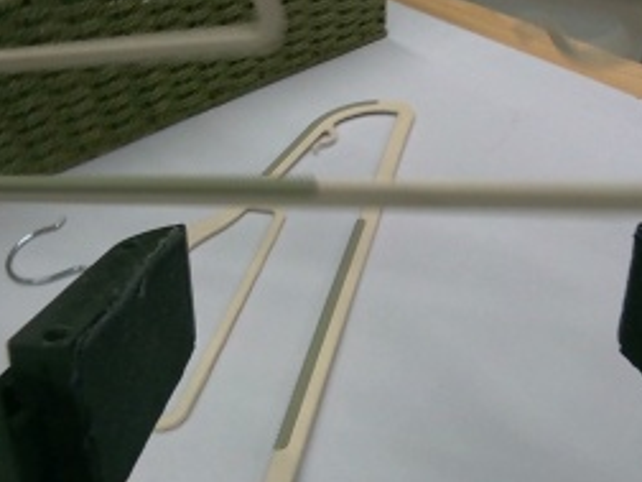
depth from camera for point (368, 169)
I need it in cm.
Answer:
Approx. 37.6 cm.
Determine the distance from point (215, 258) to point (549, 80). I need it in cm.
Answer:
Approx. 30.9 cm.
camera to point (426, 57) distance pls
I need it in cm.
Answer:
Approx. 48.3 cm.
Is point (452, 475) nearer to the camera than point (523, 93), or the other way round?
Answer:
Point (452, 475).
Of the two, point (228, 478) and point (215, 258), which is closest to the camera?
Answer:
Point (228, 478).
Distance of point (549, 80) from the lens? I need it in cm.
Answer:
Approx. 44.0 cm.
Using depth, how far is point (426, 57) from point (368, 169)? I need it in cm.
Answer:
Approx. 16.9 cm.
Any idea how far point (523, 93) is from point (452, 475)? I need it in cm.
Answer:
Approx. 31.5 cm.
